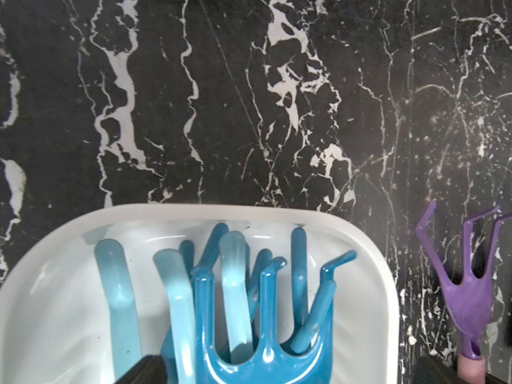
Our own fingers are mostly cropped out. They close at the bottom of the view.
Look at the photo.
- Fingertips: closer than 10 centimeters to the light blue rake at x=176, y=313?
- yes
